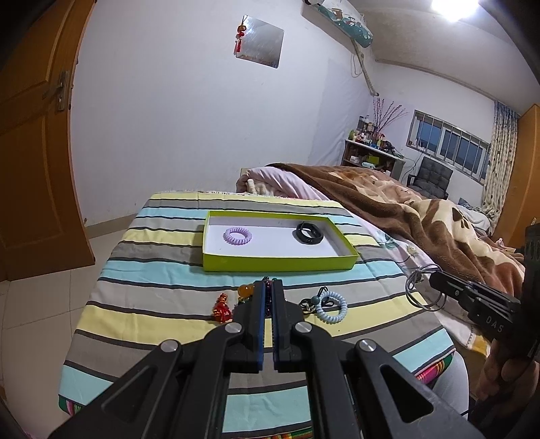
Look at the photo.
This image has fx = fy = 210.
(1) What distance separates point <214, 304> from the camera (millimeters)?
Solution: approximately 266 millimeters
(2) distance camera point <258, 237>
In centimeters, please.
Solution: approximately 42.1 centimeters
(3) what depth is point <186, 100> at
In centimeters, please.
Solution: approximately 105.0 centimeters
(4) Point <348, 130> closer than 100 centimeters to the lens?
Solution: no
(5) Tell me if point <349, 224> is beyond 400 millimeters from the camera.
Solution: yes
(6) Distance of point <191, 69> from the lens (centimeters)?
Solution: approximately 93.5 centimeters
